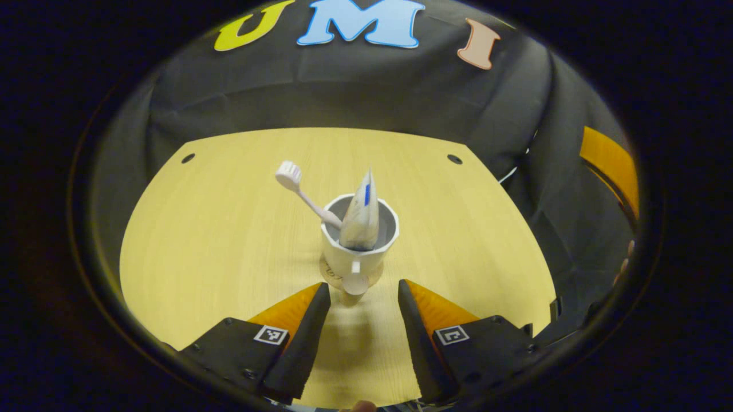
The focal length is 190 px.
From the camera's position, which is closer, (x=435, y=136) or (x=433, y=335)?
(x=433, y=335)

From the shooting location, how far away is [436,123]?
1.745ft

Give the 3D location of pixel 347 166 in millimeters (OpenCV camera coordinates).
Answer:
(-44, -116, 405)

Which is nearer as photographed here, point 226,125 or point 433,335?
point 433,335

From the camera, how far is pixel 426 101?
0.461 meters

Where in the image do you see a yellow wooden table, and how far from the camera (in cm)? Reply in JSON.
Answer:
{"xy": [217, 240], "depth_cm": 23.0}

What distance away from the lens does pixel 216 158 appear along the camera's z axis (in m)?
0.360

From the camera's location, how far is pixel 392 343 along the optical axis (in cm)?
18.6

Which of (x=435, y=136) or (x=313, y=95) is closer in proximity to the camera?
(x=313, y=95)

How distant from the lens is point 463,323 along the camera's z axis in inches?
2.80

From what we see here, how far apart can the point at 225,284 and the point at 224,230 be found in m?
0.109

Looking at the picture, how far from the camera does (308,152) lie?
0.417 m

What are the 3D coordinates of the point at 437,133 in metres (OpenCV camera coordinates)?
(0.254, -0.316, 0.564)

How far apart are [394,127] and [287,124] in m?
0.367

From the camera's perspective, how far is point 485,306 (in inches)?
9.20

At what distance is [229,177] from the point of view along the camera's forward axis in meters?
0.324

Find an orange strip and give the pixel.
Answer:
(610, 166)

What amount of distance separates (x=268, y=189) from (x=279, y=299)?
0.763ft

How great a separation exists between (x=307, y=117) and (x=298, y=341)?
0.637m
